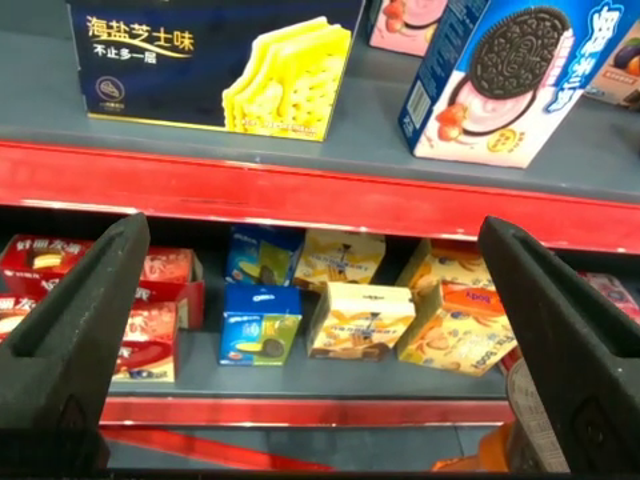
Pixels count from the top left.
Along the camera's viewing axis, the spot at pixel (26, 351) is 73 mm out.
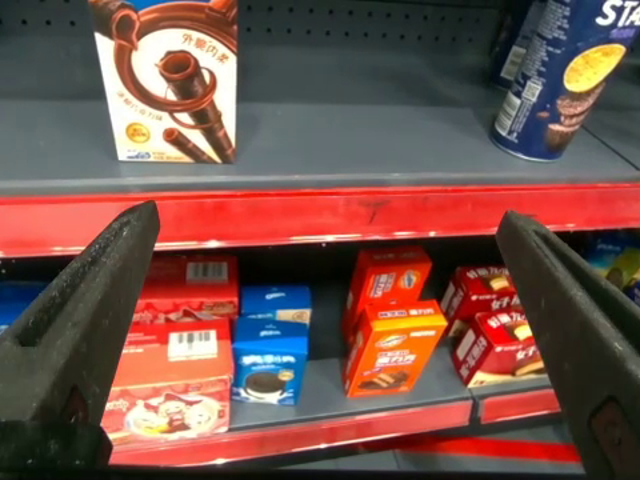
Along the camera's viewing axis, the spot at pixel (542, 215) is 364 mm out.
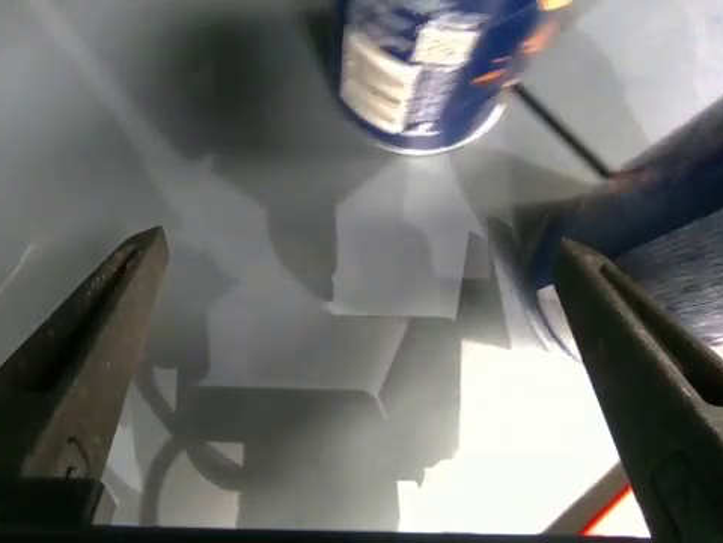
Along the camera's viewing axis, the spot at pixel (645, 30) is 190 mm out.
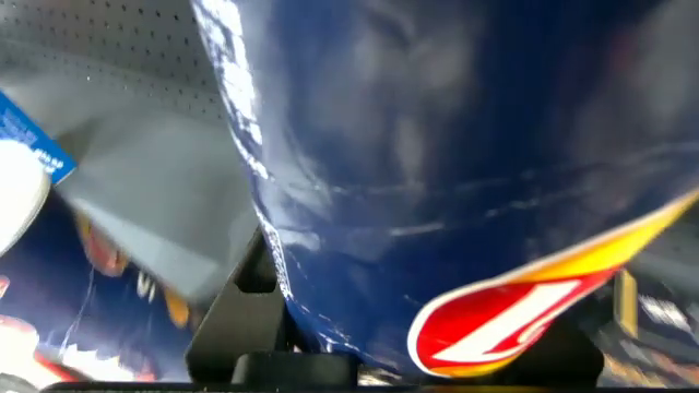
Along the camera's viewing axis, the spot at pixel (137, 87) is 523 mm out.
